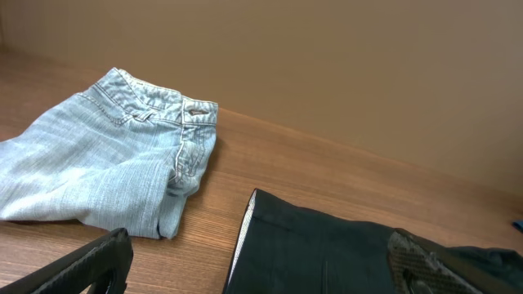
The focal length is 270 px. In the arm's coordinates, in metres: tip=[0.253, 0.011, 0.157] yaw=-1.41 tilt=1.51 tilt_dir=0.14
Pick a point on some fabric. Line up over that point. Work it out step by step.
Fabric: at (68, 182)
Where the gripper would land: below the picture
Gap right in the picture ≈ -0.156 m
Gap up in the picture ≈ 0.141 m
Picture right, in the arm's axes = (cos(yaw), sin(yaw)) = (cos(-1.41), sin(-1.41)) = (0.160, -0.987)
Picture up, in the arm's axes = (-sin(yaw), cos(yaw)) = (0.987, 0.160)
Move = gap right × picture right + gap up × picture up = -0.156 × (0.160, -0.987) + 0.141 × (0.987, 0.160) = (0.114, 0.177) m
Target = tip + move = (0.253, 0.011) + (0.114, 0.177) = (0.367, 0.188) m
Distance to move = √(0.114² + 0.177²) = 0.211 m
Lined up before moving (within 0.02 m)? 0.211 ≥ 0.02, so no
